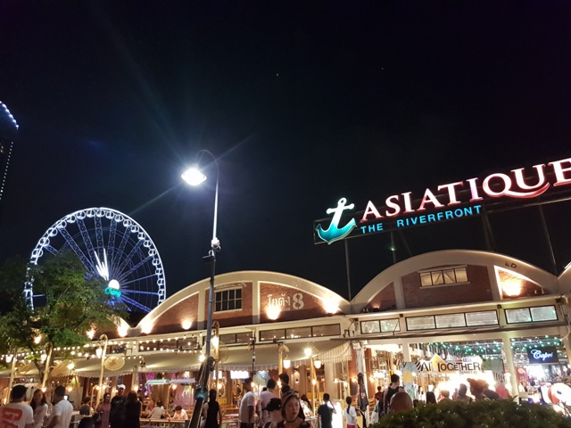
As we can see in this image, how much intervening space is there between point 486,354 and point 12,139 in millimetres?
80437

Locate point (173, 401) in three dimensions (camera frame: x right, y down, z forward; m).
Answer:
(-6.21, 10.42, 24.45)

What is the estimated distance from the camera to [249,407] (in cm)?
1052

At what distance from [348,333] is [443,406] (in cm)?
1705

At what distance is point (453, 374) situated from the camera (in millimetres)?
19516

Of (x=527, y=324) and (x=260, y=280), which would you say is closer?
(x=527, y=324)

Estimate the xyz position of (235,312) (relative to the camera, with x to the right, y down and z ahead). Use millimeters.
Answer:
(-2724, 5327, 23812)

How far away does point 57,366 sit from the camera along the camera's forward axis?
24578 millimetres

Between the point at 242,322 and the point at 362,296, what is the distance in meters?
6.86

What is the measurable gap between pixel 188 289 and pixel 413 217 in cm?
1342

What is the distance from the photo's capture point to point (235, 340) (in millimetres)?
23422

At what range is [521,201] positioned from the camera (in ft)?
63.1

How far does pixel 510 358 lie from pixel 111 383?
78.8 feet

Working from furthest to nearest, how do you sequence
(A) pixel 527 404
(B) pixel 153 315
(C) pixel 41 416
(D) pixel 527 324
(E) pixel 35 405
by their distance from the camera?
(B) pixel 153 315
(D) pixel 527 324
(E) pixel 35 405
(C) pixel 41 416
(A) pixel 527 404

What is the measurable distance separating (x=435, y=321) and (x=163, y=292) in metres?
21.2

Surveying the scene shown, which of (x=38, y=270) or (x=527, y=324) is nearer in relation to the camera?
(x=527, y=324)

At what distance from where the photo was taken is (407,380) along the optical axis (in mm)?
16656

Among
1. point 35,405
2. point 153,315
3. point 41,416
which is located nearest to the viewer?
point 41,416

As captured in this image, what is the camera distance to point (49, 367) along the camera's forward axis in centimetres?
2025

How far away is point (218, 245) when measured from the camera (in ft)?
39.2

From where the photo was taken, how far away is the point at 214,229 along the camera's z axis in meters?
12.4

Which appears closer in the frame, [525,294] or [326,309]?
[525,294]

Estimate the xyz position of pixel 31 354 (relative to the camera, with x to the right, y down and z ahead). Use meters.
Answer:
(-13.55, 7.50, 23.53)
